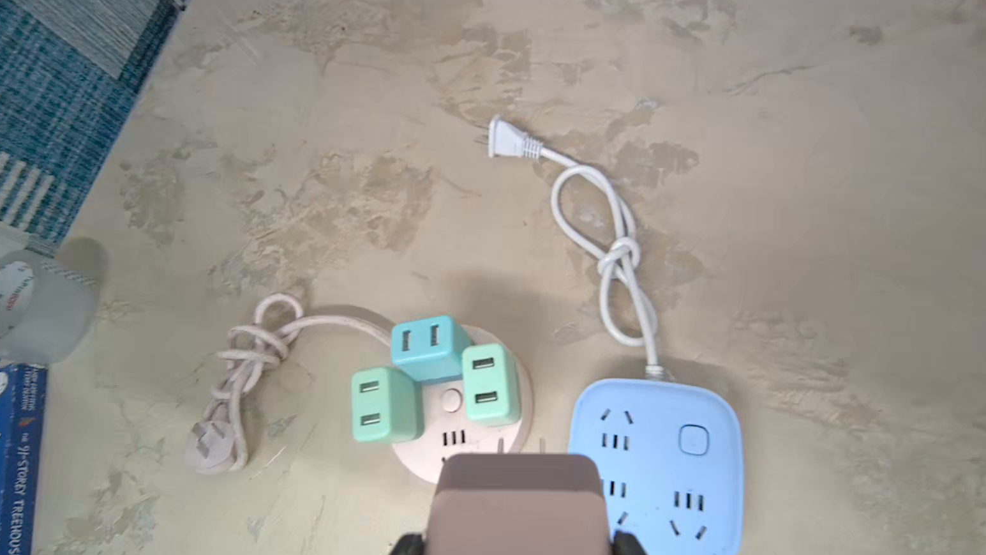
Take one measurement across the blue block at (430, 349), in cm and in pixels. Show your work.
True span: about 4.0 cm
Edges: (427, 318), (435, 382)
Span in pixels = sqrt((435 - 427)^2 + (382 - 318)^2) = 64 px
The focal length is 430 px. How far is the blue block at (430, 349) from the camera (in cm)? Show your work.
Distance from the camera = focal length * true span / span in pixels = 430 * 4.0 / 64 = 26.9 cm
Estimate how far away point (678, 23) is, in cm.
36.2
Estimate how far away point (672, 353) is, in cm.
29.3
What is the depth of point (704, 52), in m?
0.35
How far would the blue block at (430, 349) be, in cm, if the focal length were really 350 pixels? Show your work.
Distance from the camera = focal length * true span / span in pixels = 350 * 4.0 / 64 = 21.9 cm
